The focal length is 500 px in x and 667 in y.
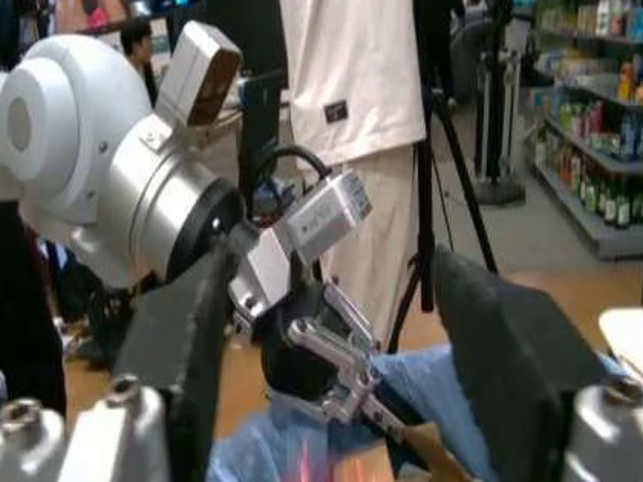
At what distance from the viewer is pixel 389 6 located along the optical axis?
3.161 ft

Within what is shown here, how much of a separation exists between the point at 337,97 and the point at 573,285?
1.888 metres

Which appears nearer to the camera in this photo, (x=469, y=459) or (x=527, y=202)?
(x=469, y=459)

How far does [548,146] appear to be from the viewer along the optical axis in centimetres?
384.4

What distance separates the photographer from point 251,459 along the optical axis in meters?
0.276

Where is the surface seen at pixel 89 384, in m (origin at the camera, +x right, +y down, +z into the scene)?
(-1.068, 0.494, 2.169)

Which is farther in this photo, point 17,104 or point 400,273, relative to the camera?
point 400,273

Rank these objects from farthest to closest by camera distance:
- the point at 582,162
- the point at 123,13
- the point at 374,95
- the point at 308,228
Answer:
the point at 582,162, the point at 123,13, the point at 374,95, the point at 308,228

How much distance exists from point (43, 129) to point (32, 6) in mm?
1330

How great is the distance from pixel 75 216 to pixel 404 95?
0.775 meters

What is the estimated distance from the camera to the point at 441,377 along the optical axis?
0.311m

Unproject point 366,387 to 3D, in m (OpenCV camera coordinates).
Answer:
(0.026, 0.064, 0.290)

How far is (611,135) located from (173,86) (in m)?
3.014

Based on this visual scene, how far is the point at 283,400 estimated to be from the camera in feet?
0.947

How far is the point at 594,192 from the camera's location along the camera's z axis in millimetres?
2911

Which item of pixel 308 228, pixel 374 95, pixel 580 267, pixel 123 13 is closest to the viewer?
pixel 308 228

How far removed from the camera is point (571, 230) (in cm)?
300.0

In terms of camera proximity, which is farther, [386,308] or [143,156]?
[386,308]

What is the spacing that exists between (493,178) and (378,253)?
3094mm

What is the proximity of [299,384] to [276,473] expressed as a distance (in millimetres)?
40

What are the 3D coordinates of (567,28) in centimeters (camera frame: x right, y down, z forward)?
(163.7, -106.5, 352.9)

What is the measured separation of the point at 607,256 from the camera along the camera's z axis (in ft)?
8.633

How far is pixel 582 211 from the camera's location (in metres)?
2.971
